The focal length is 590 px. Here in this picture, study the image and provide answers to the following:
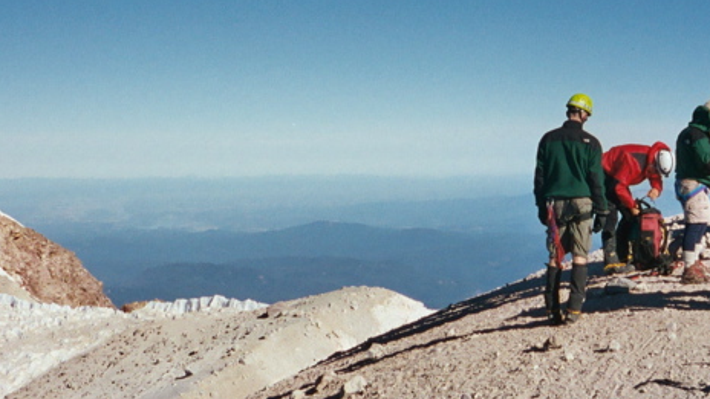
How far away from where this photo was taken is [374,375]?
8.10 m

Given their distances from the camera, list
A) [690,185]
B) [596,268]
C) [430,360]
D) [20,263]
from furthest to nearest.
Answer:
[20,263] > [596,268] > [690,185] > [430,360]

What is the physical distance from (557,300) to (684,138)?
3476mm

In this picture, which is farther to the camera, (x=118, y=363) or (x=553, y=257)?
(x=118, y=363)

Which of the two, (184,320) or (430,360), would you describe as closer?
(430,360)

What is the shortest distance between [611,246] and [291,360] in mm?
7606

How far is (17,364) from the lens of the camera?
1638 centimetres

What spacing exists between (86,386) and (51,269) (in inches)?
682

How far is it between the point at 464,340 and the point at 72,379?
1110 cm

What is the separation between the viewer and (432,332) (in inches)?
404

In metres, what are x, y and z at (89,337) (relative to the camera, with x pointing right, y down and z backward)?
(-8.50, 4.40, -17.84)

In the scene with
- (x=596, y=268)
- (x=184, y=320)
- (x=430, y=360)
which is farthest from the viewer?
(x=184, y=320)

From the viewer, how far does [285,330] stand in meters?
15.0

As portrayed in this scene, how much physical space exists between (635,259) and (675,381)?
5.37 meters

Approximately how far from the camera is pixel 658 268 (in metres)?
11.1

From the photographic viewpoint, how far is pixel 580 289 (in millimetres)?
8593

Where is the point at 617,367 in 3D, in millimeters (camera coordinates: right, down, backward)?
(2868, 1875, -6825)

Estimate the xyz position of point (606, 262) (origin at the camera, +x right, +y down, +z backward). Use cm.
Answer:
(483, 124, -1202)

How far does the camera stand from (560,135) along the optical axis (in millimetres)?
8565

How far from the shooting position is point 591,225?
28.6 ft

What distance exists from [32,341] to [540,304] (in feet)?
51.0

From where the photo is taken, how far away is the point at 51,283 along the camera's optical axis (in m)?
27.8

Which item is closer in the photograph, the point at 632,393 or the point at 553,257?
the point at 632,393
